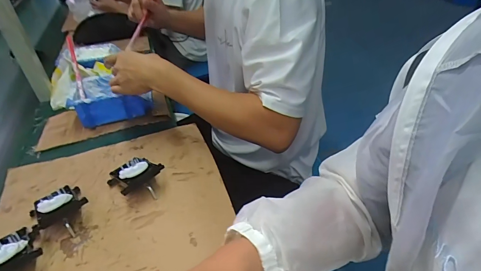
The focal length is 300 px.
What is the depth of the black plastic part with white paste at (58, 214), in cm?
51.0
